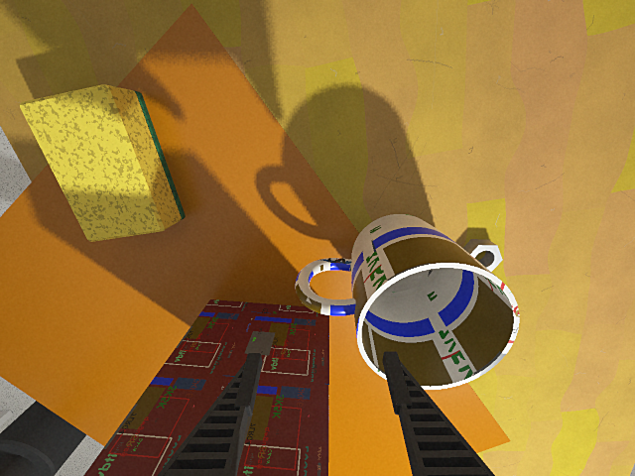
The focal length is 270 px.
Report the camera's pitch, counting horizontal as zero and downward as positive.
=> 68°
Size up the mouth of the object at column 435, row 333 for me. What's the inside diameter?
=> 3 in
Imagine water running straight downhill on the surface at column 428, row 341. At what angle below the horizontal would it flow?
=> 89°
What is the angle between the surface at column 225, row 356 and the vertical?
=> 0°
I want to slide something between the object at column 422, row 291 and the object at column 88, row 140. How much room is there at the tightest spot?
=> 4 in
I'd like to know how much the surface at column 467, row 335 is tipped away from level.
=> 89°
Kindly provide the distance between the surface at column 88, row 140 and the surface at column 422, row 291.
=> 11 in
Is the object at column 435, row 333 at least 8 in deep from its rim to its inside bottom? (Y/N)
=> N
